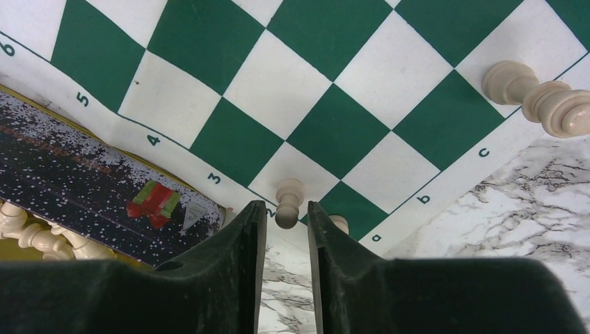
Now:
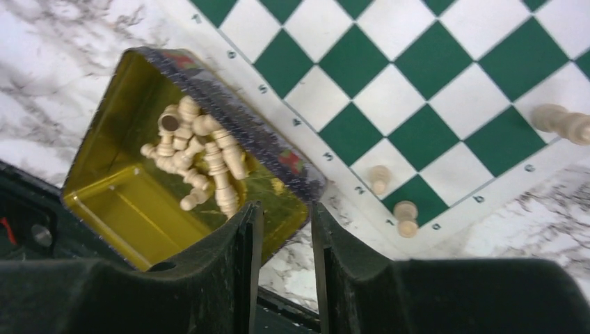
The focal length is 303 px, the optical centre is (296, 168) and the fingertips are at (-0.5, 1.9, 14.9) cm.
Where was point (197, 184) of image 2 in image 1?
[44, 245]
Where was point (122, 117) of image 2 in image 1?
out of view
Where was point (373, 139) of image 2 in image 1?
[269, 145]
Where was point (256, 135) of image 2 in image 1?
[89, 178]
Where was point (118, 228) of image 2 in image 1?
out of view
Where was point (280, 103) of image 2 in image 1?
[117, 116]
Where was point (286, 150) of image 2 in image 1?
[149, 185]
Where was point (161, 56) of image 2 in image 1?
out of view
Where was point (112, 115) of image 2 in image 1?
out of view
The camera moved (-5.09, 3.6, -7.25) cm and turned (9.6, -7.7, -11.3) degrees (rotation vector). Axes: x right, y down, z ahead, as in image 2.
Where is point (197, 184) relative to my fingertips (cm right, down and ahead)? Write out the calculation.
In image 1: (44, 245)
Lens distortion: small
With the camera's turn undone = (44, 245) rotated by (-9.6, 7.7, 11.3) degrees = (84, 245)
Shift in x = 84 - 197 = -113 px
Pixels from centre = 84 - 296 = -212 px
Depth = (focal length × move right - pixels from centre × move ahead) / shift = (303 × (-5.09) - (-212) × (-7.25)) / (-113) = (-1542.27 - 1537) / (-113) = -3079.27 / (-113) = 27.3 cm
Right of the camera = (x - centre x) × depth / focal length = (197 - 296) × 27.3 / 303 = -8.9 cm
Down from the camera = (y - centre y) × depth / focal length = (184 - 168) × 27.3 / 303 = 1.4 cm
From the fingertips = (right, down, depth) - fingertips = (-8.9, 1.4, 27.3) - (-0.5, 1.9, 14.9) = (-8.4, -0.5, 12.4) cm
Between the fingers? no
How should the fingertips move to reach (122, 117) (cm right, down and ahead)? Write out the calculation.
In image 1: out of view, so can't triangulate
Depth by eye ≈ 25.3 cm
Right of the camera ≈ -14.7 cm
Down from the camera ≈ -4.3 cm
From the fingertips = (right, down, depth) - fingertips = (-14.7, -4.3, 25.3) - (-0.5, 1.9, 14.9) = (-14.2, -6.2, 10.4) cm
Between the fingers? no
